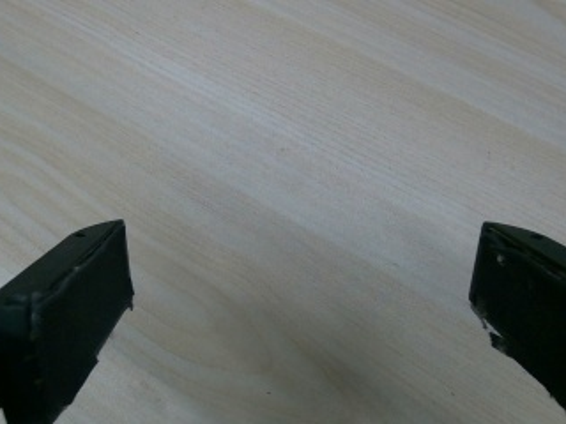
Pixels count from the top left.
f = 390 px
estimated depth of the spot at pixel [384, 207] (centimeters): 13.2
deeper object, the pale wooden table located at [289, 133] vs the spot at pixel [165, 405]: pale wooden table located at [289, 133]
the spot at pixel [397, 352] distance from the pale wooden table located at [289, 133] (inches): 3.2
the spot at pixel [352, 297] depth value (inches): 4.8
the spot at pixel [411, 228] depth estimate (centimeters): 13.0
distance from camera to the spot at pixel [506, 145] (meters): 0.142
